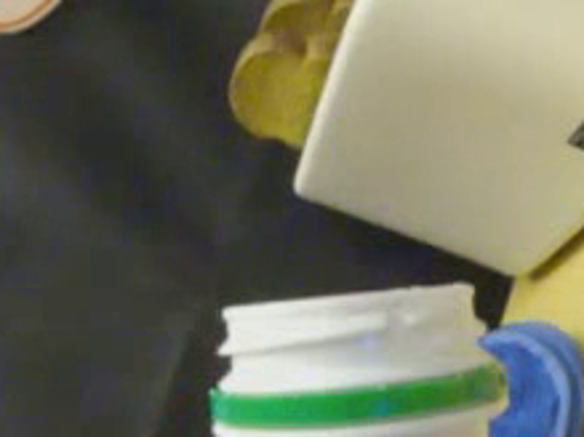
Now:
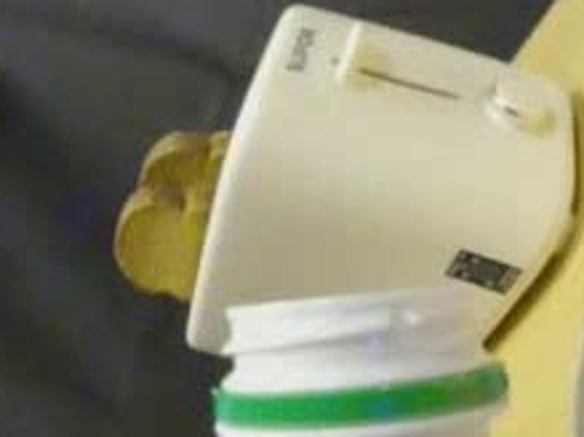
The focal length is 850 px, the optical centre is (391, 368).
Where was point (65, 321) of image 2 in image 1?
[172, 161]
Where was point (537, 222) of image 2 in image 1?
out of view
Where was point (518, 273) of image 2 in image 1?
out of view
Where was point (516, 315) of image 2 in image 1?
out of view
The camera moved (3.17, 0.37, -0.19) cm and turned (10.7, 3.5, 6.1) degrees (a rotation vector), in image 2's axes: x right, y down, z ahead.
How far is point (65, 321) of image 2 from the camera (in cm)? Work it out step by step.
Same point in image 1: (172, 161)
Lens distortion: too large to triangulate
Depth: about 51.3 cm
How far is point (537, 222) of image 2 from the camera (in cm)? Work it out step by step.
Same point in image 1: out of view, so can't triangulate
Depth: about 36.8 cm
